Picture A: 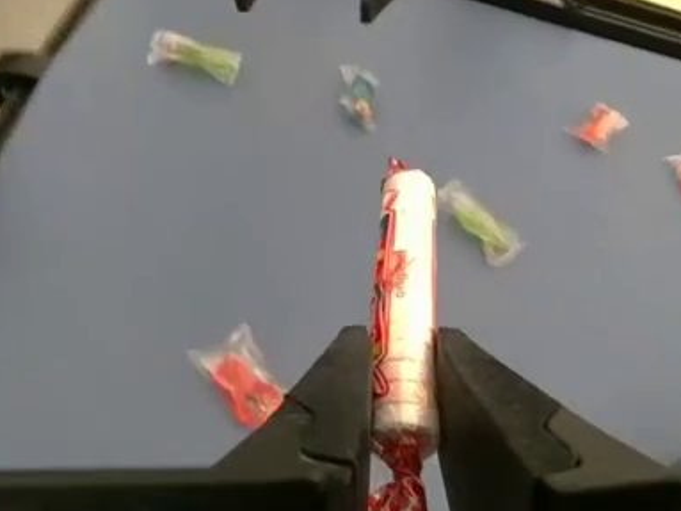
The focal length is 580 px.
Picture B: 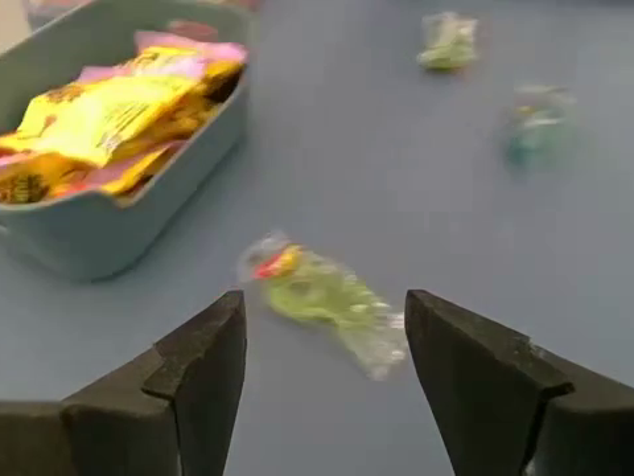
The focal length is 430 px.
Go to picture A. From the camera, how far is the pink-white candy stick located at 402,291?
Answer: ~10.9 centimetres
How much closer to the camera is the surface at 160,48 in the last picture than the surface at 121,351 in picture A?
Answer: 9.1 centimetres
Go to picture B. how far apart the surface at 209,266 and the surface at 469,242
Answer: ~11.8 centimetres
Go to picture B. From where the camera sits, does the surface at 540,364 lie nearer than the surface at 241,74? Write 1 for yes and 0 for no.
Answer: 1
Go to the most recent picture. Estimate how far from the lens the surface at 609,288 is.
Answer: ~18.6 centimetres
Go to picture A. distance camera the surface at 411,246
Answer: ~11.6 centimetres
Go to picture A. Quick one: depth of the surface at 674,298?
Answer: ~43.4 centimetres
